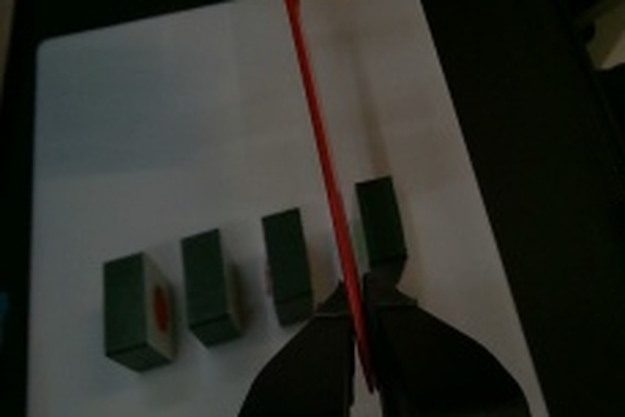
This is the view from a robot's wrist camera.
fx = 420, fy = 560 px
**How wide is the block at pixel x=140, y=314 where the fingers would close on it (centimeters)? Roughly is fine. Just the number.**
3

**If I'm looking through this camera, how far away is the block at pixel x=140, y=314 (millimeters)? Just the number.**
172

